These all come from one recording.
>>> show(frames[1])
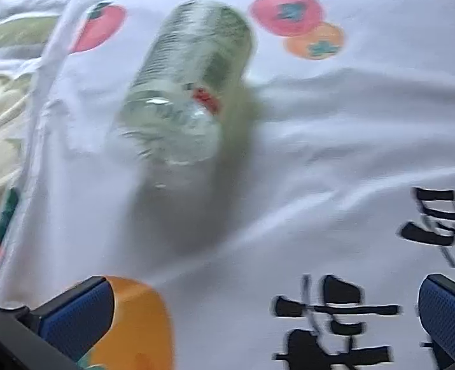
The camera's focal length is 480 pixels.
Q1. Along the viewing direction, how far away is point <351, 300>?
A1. 9.3 in.

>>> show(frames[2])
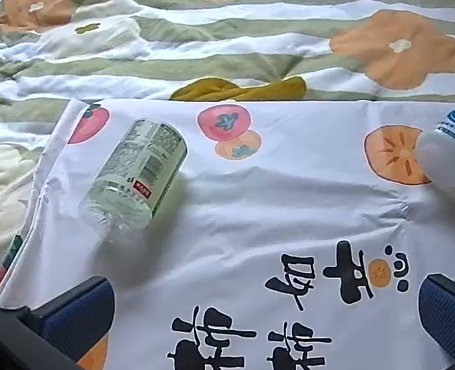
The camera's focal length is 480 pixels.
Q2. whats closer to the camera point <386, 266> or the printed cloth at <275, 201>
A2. Point <386, 266>.

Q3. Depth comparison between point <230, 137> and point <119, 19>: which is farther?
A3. Point <119, 19>.

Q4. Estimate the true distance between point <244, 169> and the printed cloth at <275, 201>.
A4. 2.1 in.

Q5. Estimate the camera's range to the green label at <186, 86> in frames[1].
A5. 9.9 in.

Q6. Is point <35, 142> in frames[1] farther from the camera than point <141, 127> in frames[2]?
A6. Nope.

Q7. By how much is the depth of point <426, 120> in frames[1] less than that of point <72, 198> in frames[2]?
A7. 6.8 in.

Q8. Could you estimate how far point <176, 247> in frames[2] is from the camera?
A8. 16.4 in.

